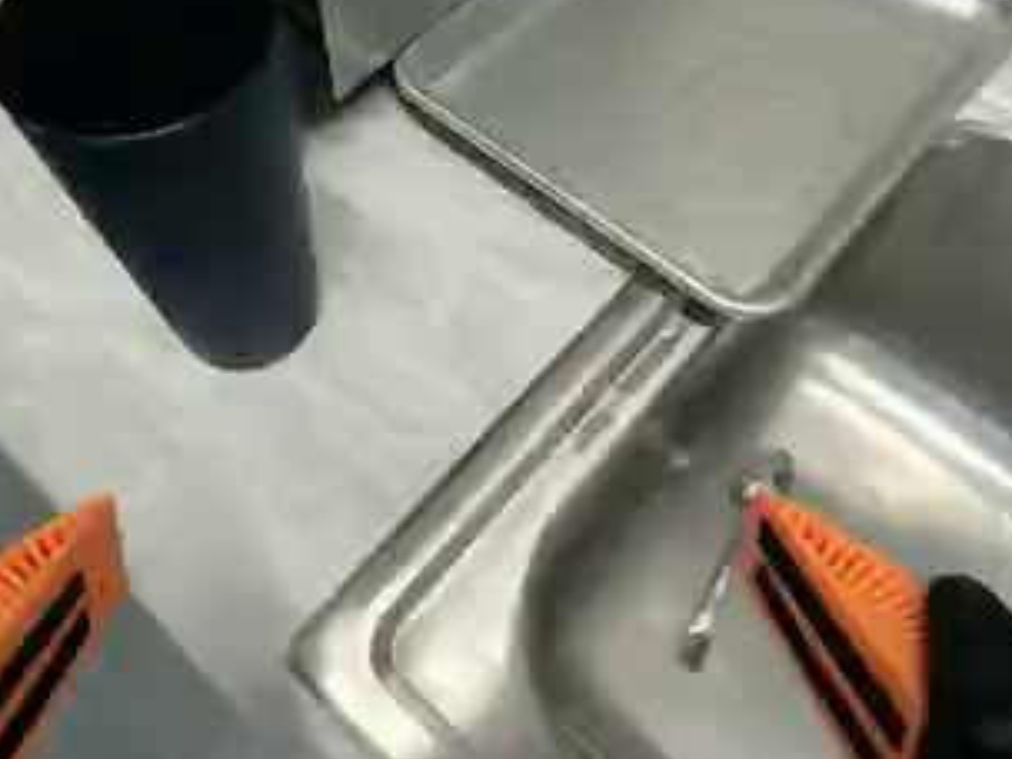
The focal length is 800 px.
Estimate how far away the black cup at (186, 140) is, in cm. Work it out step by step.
Physical span ~ 8.1 cm
Edges: (88, 217), (288, 62)
Span in the image = sqrt((288 - 88)**2 + (217 - 62)**2) = 253 px
Distance from the camera = focal length * physical span / span in the image = 800 * 8.1 / 253 = 25.6 cm
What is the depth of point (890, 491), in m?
0.539
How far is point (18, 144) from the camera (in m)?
0.431
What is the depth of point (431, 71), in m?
0.436
